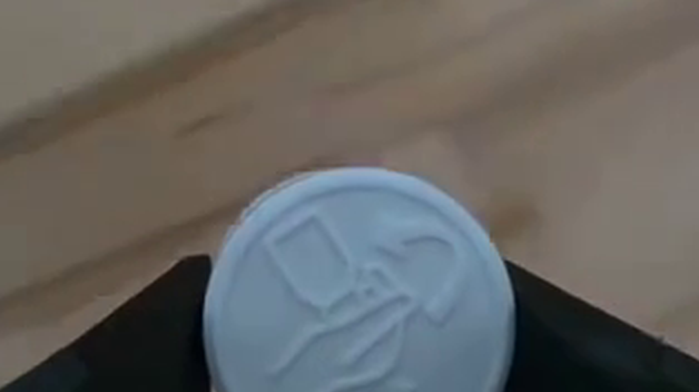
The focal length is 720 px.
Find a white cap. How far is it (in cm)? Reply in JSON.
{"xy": [357, 321], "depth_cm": 8.5}
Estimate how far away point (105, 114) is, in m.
0.323
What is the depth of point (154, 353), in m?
0.073
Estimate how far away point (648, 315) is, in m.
0.358
